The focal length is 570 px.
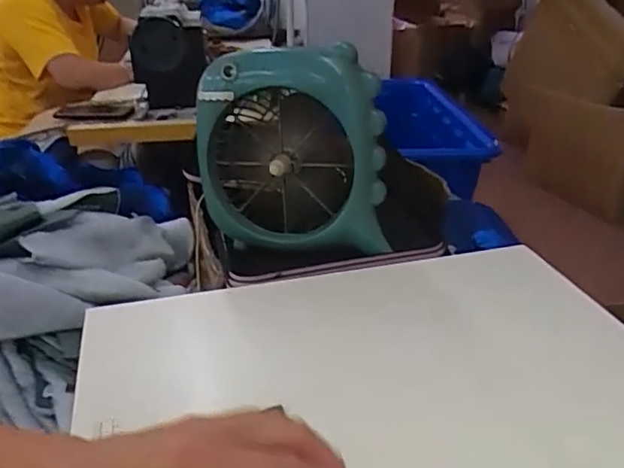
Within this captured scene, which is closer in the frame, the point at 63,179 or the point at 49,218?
the point at 49,218

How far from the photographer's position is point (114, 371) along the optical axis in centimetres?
64.7

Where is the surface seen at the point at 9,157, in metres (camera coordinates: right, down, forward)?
(-0.566, -0.143, 1.070)

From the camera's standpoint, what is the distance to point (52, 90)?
62.22 inches

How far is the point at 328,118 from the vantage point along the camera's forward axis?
2.214 ft

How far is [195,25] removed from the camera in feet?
4.156

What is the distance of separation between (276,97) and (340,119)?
10.1 centimetres

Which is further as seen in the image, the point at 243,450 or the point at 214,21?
the point at 214,21

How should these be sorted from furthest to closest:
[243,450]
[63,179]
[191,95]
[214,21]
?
1. [214,21]
2. [191,95]
3. [63,179]
4. [243,450]

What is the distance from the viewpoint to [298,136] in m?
0.692

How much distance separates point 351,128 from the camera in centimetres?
67.5

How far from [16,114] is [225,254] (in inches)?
45.46

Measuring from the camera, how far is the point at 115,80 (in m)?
1.486

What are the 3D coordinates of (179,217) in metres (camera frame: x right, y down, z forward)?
(-0.238, -0.029, 1.025)

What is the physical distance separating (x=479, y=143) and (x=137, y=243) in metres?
1.084

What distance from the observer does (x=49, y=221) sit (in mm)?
835

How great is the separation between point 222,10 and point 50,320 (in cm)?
165.7

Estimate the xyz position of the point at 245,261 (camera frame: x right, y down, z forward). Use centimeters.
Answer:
(-9.1, 3.7, 78.1)

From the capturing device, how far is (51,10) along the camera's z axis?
1500 millimetres

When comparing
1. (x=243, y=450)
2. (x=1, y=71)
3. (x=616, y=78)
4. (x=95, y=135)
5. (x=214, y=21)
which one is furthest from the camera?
(x=616, y=78)

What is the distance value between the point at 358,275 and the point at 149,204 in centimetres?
59.1

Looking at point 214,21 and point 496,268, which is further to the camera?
point 214,21

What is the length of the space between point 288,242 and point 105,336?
24.6cm
